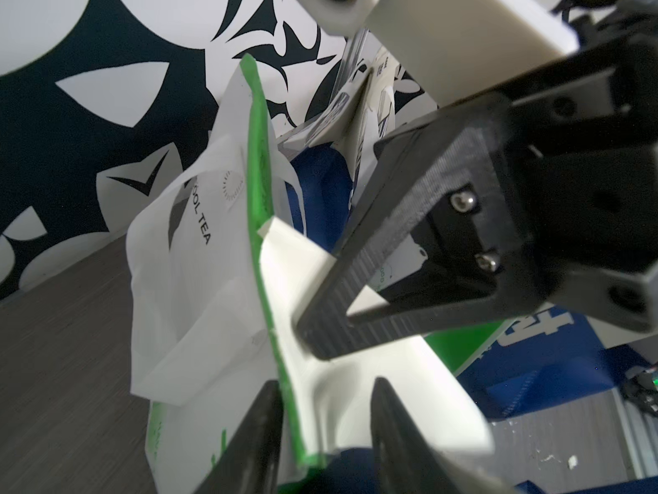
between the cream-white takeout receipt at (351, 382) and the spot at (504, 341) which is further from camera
The spot at (504, 341).

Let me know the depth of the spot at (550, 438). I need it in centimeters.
37.3 centimeters.

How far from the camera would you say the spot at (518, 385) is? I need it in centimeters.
27.7 centimeters.

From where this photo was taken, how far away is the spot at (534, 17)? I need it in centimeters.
7.3 centimeters.

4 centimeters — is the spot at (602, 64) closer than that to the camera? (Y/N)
N.

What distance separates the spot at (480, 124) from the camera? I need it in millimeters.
74 millimeters.

